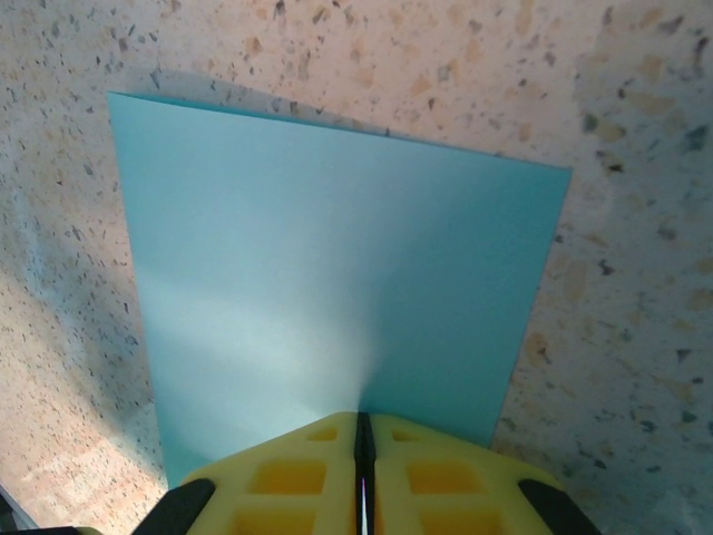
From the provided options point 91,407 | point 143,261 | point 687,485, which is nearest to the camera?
point 687,485

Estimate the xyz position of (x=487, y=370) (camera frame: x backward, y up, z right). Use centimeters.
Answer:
(-7.3, -1.7, 2.2)

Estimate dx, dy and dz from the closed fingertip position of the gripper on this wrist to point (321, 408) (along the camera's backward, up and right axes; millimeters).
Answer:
(-6, 4, -10)

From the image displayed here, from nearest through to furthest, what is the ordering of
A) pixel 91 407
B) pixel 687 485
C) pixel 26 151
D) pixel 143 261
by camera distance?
pixel 687 485, pixel 143 261, pixel 26 151, pixel 91 407

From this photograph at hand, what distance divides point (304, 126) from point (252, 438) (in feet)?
0.278

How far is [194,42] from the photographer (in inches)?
3.40

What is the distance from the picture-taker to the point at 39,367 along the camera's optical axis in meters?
0.200

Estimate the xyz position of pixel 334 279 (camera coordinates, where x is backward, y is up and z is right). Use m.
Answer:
(-0.085, -0.001, -0.005)

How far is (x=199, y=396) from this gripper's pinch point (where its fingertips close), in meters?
0.058

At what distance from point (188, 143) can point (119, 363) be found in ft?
0.311

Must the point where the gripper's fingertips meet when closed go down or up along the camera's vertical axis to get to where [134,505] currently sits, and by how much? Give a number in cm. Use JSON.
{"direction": "down", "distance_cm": 6.8}

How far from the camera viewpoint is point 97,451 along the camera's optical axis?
0.193 meters

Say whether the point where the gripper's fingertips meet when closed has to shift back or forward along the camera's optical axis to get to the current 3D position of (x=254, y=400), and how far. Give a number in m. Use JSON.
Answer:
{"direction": "forward", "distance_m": 0.019}

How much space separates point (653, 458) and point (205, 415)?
0.111 m

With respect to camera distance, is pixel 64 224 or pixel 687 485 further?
pixel 64 224

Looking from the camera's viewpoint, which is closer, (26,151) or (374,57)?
(374,57)

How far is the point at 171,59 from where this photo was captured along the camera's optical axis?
0.091m

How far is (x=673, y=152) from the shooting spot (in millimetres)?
51

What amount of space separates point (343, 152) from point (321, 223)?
0.047ft

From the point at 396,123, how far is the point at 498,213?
2.1 cm

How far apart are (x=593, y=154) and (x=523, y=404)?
41 millimetres

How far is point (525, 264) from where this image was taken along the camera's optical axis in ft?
0.212

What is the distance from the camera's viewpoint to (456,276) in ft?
0.233

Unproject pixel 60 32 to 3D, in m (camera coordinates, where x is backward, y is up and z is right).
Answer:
(-0.110, 0.061, -0.076)

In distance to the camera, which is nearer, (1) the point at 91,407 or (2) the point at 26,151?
(2) the point at 26,151

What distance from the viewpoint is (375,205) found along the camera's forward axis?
0.075 metres

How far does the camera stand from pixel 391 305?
8.0 cm
